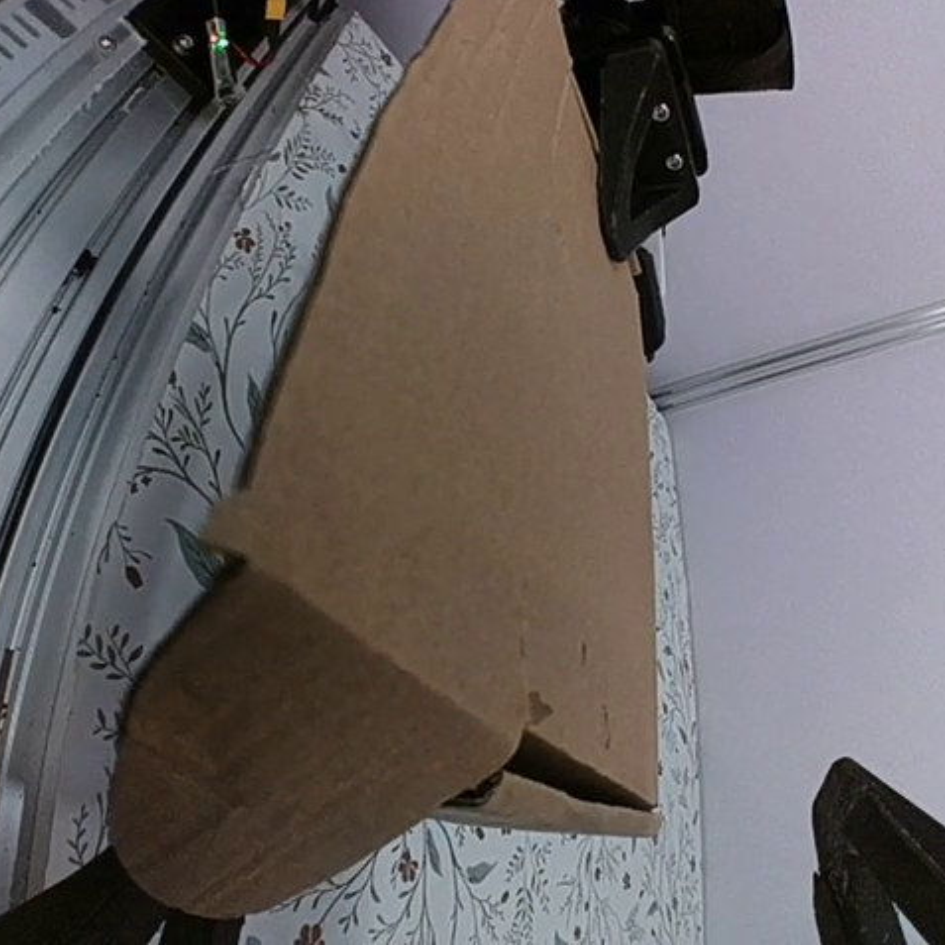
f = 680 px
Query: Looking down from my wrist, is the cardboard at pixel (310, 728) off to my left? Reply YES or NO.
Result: YES
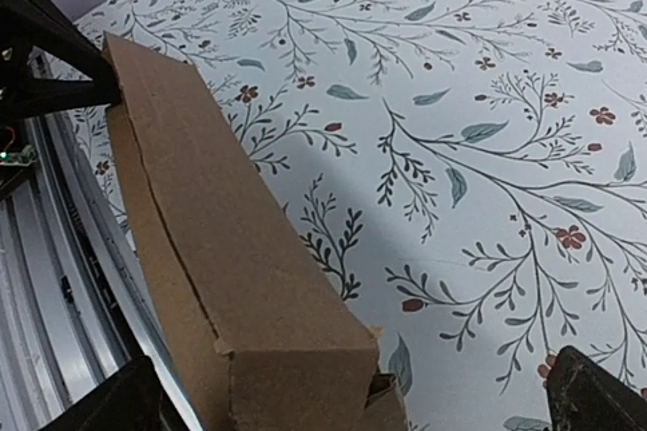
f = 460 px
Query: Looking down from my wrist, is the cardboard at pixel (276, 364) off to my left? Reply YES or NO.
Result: YES
